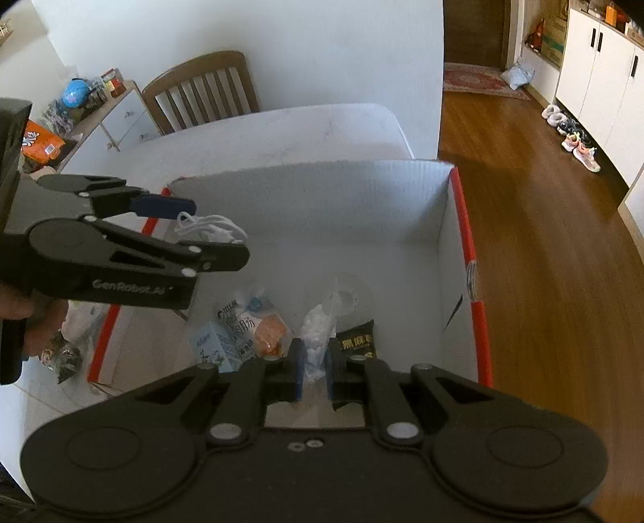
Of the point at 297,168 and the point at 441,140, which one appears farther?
the point at 441,140

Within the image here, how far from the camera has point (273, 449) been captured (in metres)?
0.052

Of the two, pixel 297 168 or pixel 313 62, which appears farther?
pixel 313 62

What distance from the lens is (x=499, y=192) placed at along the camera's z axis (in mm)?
1182

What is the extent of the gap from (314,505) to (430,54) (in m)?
1.259

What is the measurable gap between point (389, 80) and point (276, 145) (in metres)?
0.818

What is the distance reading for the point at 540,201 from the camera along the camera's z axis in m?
1.097

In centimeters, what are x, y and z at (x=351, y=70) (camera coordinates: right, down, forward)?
(14.7, -77.5, 93.8)

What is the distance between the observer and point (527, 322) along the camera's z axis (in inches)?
34.09

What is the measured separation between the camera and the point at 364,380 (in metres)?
0.089

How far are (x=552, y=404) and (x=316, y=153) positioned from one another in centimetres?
103.3

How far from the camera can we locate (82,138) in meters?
0.763

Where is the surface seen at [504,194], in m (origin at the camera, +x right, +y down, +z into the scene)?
(0.901, -0.382, 1.168)

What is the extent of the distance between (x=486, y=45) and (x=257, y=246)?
2813mm

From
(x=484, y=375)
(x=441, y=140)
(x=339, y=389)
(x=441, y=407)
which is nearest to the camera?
(x=441, y=407)

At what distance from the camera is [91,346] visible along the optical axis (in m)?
0.303

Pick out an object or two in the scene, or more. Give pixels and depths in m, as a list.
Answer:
- tabletop (282, 129): 0.486 m
- snack packets (250, 326): 0.266 m

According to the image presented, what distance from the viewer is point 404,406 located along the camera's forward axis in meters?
0.066
